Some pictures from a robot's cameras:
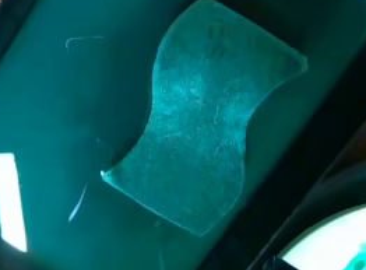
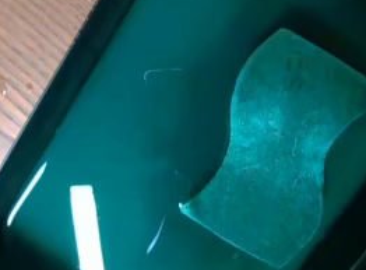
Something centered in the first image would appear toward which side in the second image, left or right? right
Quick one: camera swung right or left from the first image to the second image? left
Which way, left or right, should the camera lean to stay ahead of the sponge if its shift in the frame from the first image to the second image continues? right
